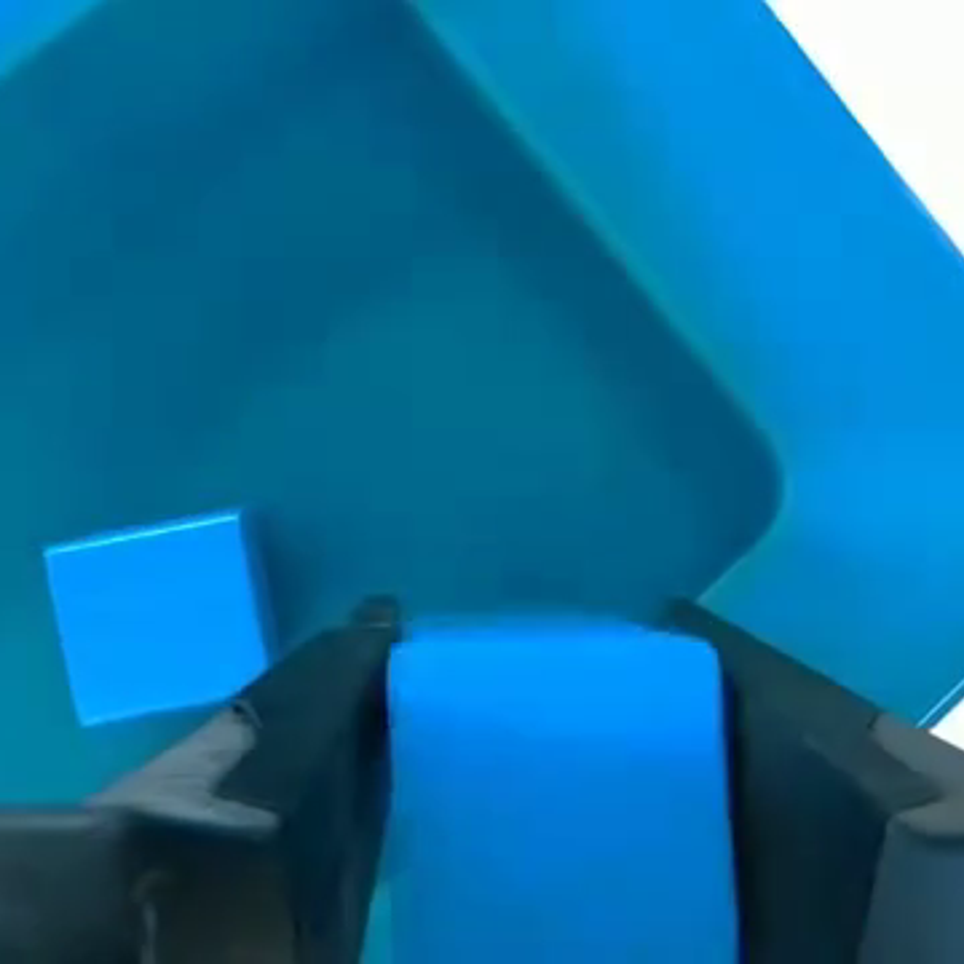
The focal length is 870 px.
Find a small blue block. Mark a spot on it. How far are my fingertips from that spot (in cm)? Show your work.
Where the fingertips would meet: pixel (541, 642), depth ≈ 11.0 cm
Small blue block: pixel (153, 587), depth ≈ 13.6 cm
Ahead = object depth - fingertip depth = 13.6 - 11.0 = 2.6 cm
Right of the fingertips ≈ -5.8 cm
Down from the fingertips ≈ -0.4 cm
Straight-line distance = √(ahead² + right² + down²) = √(2.6² + (-5.8)² + (-0.4)²) = 6.4 cm
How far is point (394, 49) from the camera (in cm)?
17.3
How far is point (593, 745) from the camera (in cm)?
7.6
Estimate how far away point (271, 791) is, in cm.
6.0
